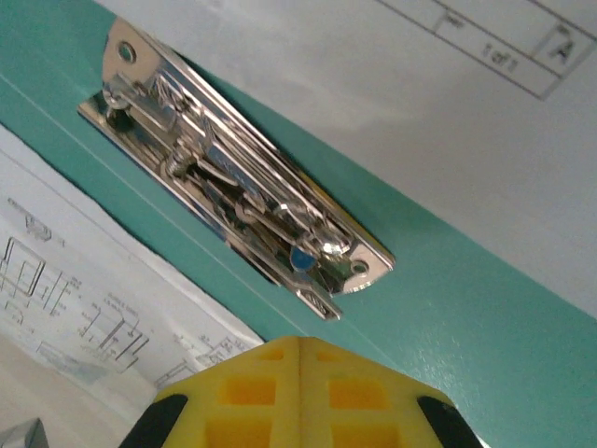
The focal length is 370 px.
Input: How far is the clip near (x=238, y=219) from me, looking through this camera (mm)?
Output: Roughly 117mm.
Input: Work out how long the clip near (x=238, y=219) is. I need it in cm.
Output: 10.0cm or so.
